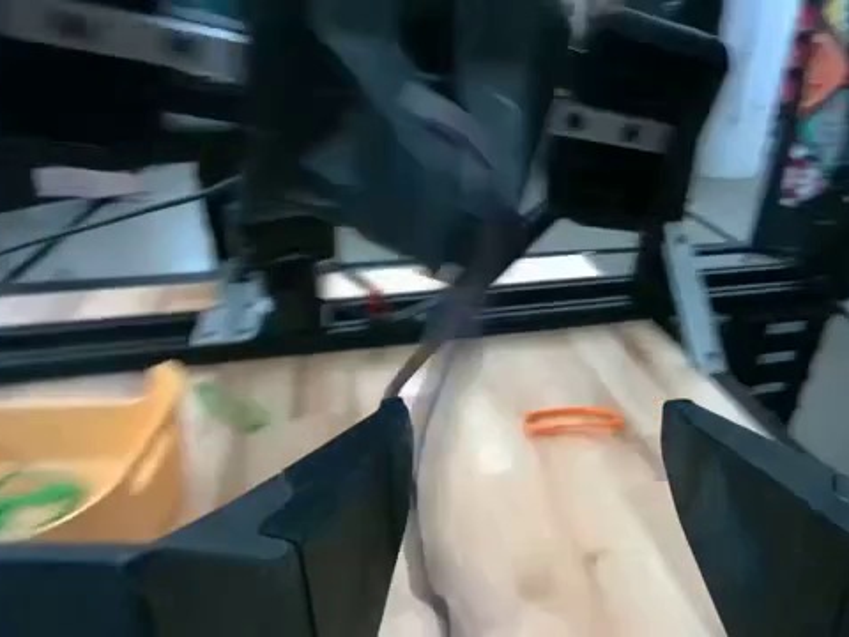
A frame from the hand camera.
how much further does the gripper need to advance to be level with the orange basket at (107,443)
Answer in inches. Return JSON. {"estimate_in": 9.4}
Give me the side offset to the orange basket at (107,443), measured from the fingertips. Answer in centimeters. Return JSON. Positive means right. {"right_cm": -27.0}
